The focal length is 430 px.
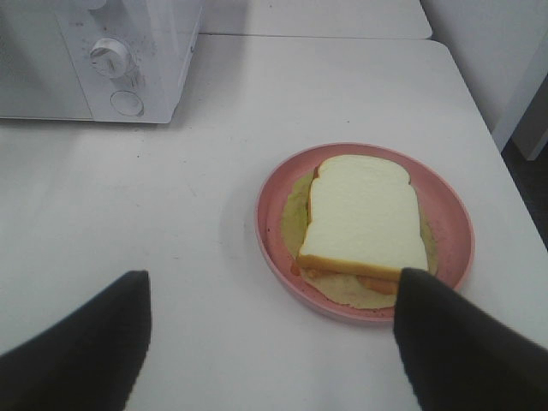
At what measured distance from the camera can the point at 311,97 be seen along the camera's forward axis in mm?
585

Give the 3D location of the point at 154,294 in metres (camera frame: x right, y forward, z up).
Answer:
(-0.106, 0.381, -0.094)

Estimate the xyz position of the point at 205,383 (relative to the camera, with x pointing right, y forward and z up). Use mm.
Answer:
(-52, 331, -150)

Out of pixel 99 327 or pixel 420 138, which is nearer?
pixel 99 327

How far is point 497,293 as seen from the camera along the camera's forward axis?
1.275ft

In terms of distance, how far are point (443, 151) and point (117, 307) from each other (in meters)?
0.491

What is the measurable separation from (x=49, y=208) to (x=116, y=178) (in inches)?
2.84

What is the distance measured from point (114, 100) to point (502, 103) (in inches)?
18.94

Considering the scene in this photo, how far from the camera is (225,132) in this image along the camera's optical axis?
0.533 meters

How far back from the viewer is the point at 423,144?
525 mm

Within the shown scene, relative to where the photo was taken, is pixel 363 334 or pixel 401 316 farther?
pixel 363 334

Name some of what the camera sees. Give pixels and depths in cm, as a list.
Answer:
- sandwich [364, 223]: 37.6 cm
- pink plate [274, 226]: 41.6 cm

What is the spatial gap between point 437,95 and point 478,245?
252mm

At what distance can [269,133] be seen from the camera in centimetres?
53.3

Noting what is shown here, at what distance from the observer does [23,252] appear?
409 millimetres

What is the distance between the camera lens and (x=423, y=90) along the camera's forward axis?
23.72 inches

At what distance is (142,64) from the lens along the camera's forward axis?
18.03 inches

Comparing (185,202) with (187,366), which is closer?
(187,366)
